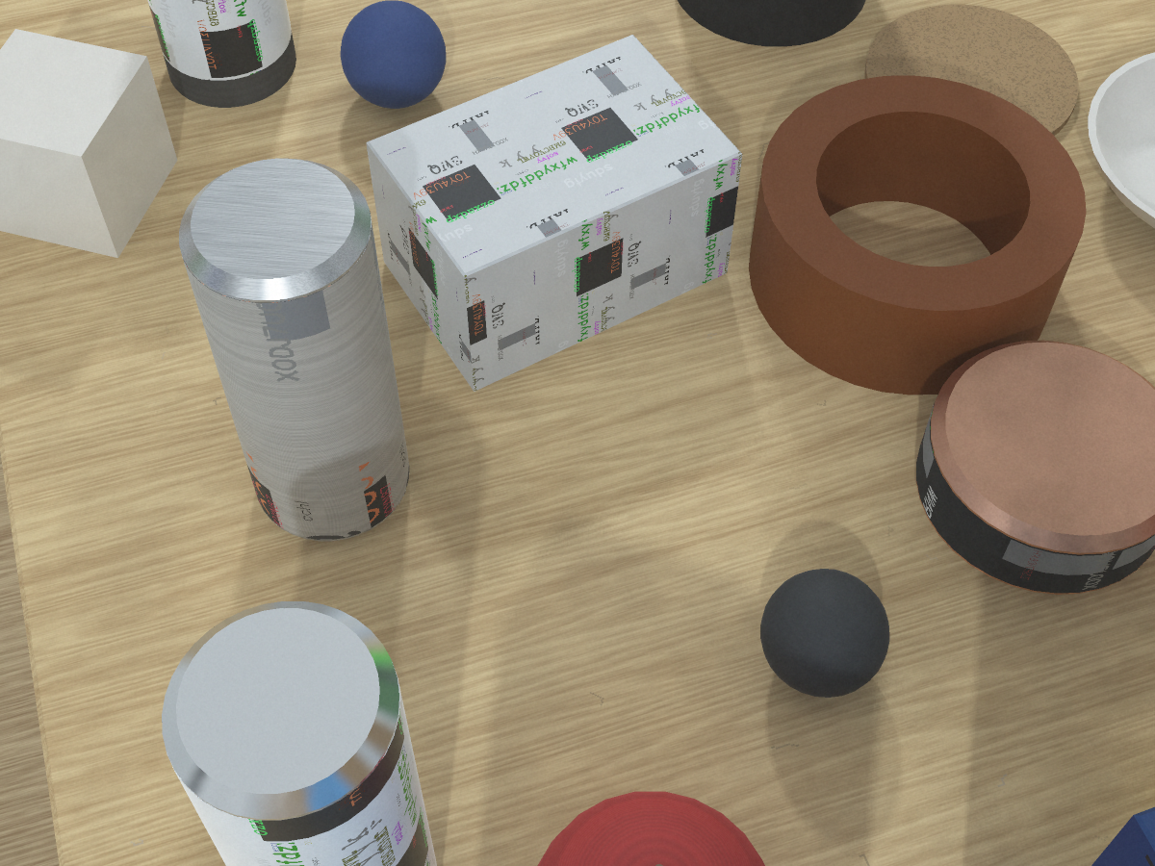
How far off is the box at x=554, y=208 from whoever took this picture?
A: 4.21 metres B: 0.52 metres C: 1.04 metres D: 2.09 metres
B
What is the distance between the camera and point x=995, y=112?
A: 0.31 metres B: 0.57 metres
B
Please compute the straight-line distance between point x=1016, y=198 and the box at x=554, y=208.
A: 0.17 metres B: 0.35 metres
A
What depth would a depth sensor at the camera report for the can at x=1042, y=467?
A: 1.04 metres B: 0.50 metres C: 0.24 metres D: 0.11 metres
B
